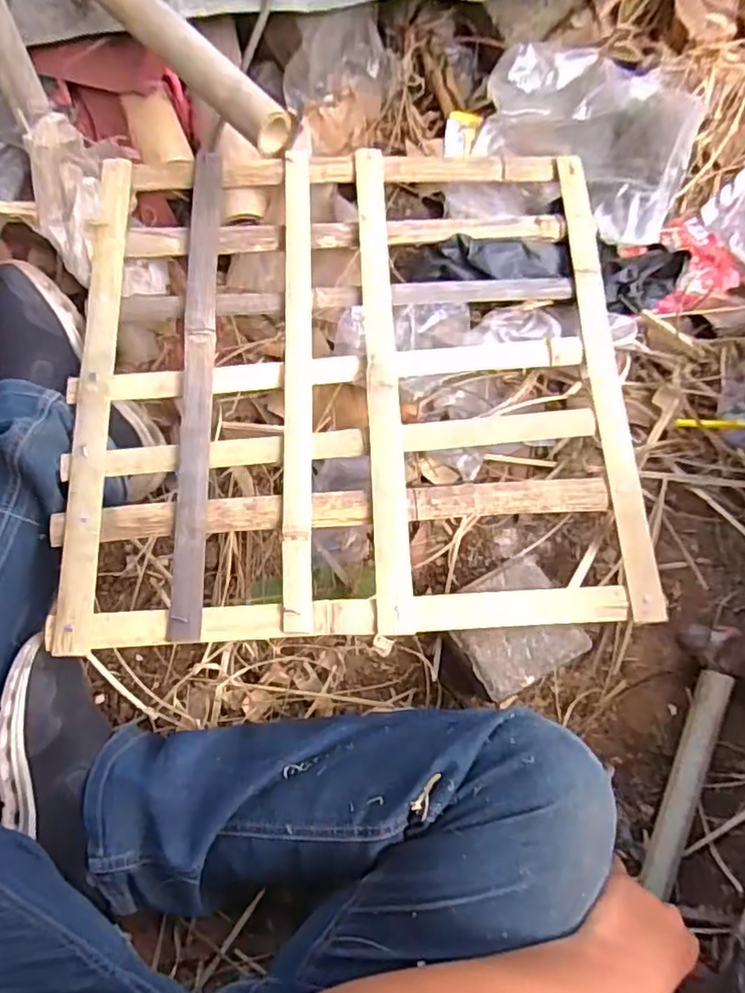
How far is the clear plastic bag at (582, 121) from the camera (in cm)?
67.8
